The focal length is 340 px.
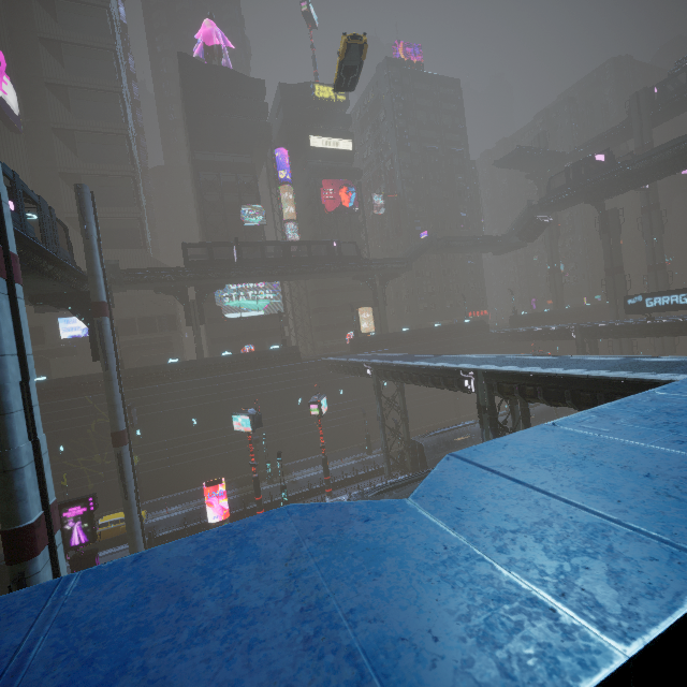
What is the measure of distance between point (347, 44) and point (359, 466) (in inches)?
1426

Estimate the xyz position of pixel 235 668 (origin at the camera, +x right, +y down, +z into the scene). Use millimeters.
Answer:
(-269, 811, 858)

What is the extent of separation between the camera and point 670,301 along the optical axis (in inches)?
1303

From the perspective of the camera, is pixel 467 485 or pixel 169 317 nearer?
pixel 467 485

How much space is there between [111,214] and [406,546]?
6091 cm

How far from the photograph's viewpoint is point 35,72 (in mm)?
45750

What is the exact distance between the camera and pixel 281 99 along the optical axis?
54.2 m

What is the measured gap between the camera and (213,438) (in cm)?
3903

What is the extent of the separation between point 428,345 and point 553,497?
5050 cm

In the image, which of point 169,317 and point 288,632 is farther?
point 169,317

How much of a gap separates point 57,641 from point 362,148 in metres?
82.3

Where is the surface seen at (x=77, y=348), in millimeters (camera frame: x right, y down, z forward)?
(-36086, 656, 46656)

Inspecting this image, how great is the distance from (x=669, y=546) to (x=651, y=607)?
309 mm

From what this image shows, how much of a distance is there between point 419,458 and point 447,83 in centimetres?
7286

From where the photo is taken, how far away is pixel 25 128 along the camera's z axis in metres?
45.2

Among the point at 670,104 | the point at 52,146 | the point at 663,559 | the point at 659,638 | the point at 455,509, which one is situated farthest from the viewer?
the point at 670,104

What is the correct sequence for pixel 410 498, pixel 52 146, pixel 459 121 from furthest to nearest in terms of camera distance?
1. pixel 459 121
2. pixel 52 146
3. pixel 410 498

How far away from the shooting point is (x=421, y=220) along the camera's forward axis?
64250 millimetres

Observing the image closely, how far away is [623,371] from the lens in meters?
12.9

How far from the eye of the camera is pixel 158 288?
4044 cm

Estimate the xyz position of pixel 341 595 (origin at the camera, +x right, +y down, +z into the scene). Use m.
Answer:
(0.00, 0.77, 1.05)

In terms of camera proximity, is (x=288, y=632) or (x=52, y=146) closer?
(x=288, y=632)

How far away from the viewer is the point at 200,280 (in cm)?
4031
